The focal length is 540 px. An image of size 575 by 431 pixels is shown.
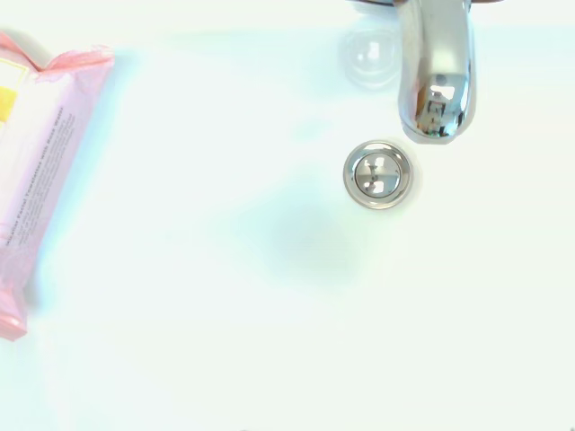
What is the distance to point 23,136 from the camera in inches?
17.22

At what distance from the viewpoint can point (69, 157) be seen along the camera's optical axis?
467mm

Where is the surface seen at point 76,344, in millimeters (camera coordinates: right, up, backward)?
(-186, -108, -464)

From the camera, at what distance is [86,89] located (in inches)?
18.03

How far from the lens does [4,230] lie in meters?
0.435

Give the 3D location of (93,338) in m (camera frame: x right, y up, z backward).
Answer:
(-0.172, -0.103, -0.464)

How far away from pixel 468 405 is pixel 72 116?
40.3 cm

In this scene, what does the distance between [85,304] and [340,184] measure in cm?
24.3

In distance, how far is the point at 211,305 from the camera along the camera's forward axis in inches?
18.07

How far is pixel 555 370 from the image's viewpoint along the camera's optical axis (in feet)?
1.433

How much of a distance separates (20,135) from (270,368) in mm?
278

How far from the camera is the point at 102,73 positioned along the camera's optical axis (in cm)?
46.6

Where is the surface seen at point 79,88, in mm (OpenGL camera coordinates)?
(-179, 109, -452)

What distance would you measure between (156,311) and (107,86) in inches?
7.89

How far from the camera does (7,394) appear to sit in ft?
1.522

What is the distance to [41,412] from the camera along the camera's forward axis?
46.0 centimetres

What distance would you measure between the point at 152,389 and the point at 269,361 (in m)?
0.102

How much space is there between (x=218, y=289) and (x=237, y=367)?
0.219 feet
